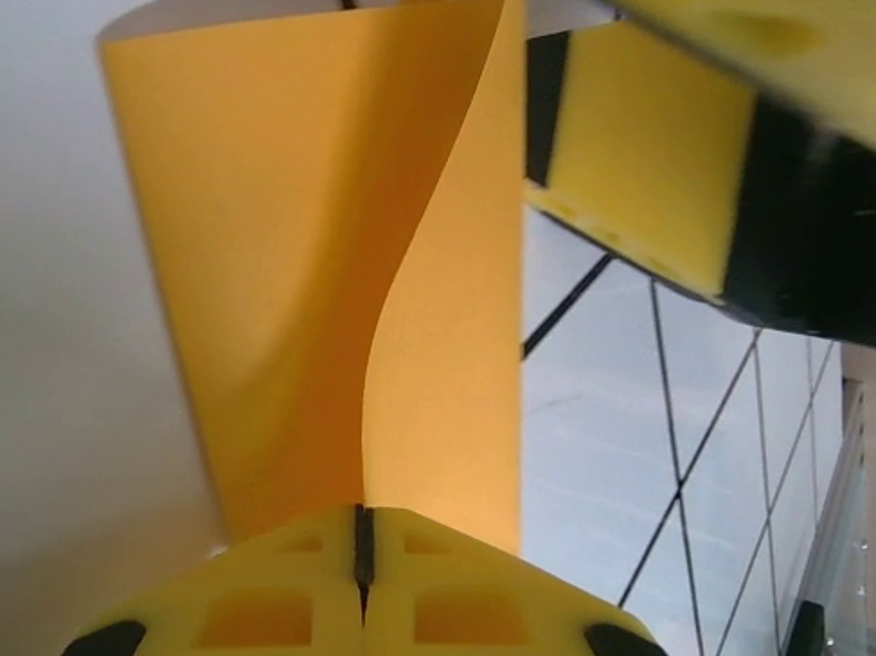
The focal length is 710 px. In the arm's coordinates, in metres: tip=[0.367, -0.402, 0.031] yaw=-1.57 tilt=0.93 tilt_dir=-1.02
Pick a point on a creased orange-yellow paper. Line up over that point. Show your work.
Creased orange-yellow paper: at (324, 162)
Where the gripper would land: (299, 521)
Error right in the picture ≈ 0.004 m
Error up in the picture ≈ 0.052 m
Picture right, in the arm's axes = (cos(yaw), sin(yaw)) = (cos(-1.57), sin(-1.57)) = (0.001, -1.000)
Picture up, in the arm's axes = (-sin(yaw), cos(yaw)) = (1.000, 0.001)
Move = error right × picture right + error up × picture up = 0.004 × (0.001, -1.000) + 0.052 × (1.000, 0.001) = (0.052, -0.004) m
Goal = tip + move = (0.367, -0.402) + (0.052, -0.004) = (0.419, -0.406) m
Length of the move = √(0.052² + (-0.004)²) = 0.052 m
Lined up already (within 0.02 m)? 0.052 ≥ 0.02, so no
